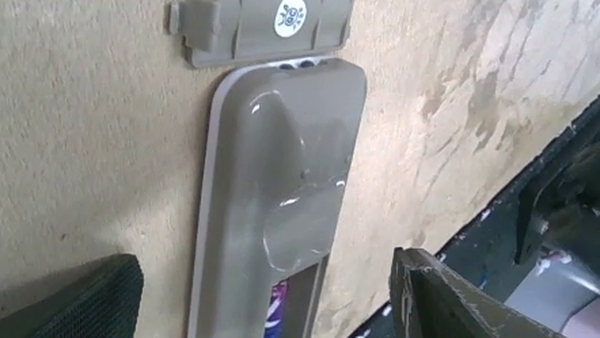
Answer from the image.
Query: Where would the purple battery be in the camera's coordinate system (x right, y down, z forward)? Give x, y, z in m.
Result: (-0.010, 0.051, 0.176)
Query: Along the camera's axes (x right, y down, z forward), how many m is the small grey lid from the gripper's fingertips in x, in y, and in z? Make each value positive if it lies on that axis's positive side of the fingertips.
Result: (-0.002, -0.062, -0.003)
